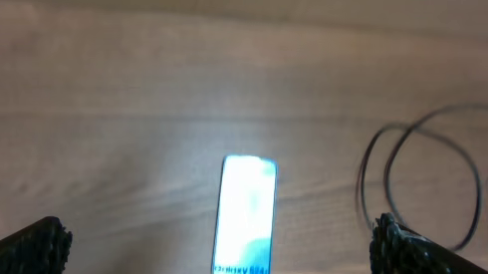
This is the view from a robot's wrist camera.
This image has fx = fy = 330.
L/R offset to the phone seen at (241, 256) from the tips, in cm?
Right 2.3cm.
